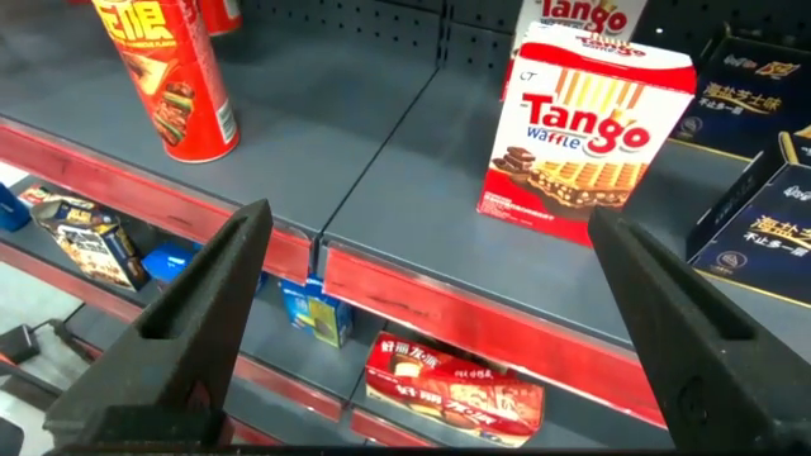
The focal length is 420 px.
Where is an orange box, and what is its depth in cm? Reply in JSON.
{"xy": [474, 398], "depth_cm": 55.6}
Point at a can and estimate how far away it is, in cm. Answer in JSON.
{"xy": [156, 27], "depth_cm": 28.3}
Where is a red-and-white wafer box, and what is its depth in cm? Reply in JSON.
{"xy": [601, 89], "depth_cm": 24.0}
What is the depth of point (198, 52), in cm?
31.1
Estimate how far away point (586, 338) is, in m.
0.28
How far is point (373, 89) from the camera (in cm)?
46.1
